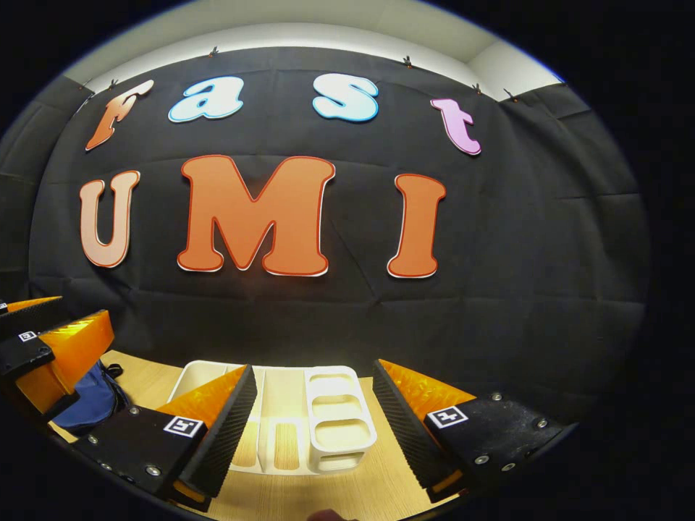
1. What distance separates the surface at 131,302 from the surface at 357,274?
0.643 meters
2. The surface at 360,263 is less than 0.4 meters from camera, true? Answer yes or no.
no
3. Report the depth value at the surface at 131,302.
0.428 meters
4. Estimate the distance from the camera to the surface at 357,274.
0.562 meters
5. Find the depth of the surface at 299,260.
0.514 meters
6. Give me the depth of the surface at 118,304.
0.415 meters
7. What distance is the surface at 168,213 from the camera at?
0.418 meters
